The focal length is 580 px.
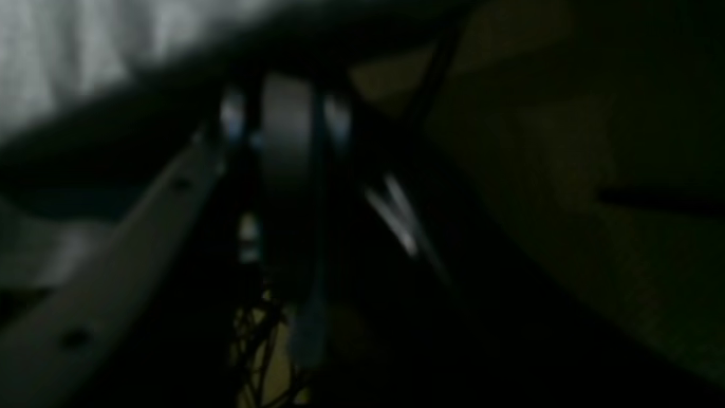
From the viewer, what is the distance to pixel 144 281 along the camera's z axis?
65mm

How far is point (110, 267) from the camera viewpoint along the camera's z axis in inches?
2.63

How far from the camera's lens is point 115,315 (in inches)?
2.38

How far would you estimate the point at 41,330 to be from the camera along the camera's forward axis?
58 millimetres
